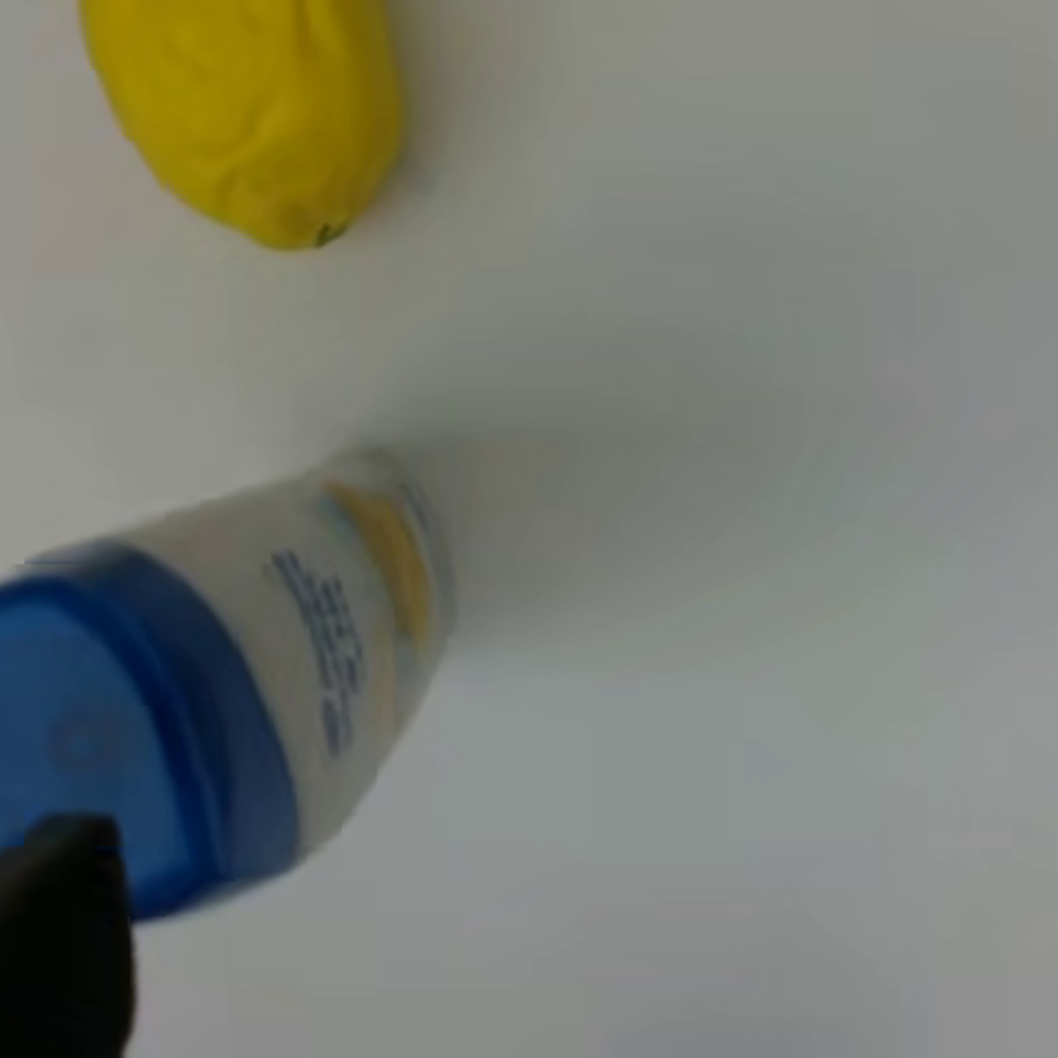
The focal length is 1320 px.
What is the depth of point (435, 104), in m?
0.319
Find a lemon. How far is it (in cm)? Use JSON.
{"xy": [258, 104], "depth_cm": 26.2}
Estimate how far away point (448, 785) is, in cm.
33.3
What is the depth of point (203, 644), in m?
0.170
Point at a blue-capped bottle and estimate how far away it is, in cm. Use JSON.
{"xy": [203, 677], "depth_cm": 16.5}
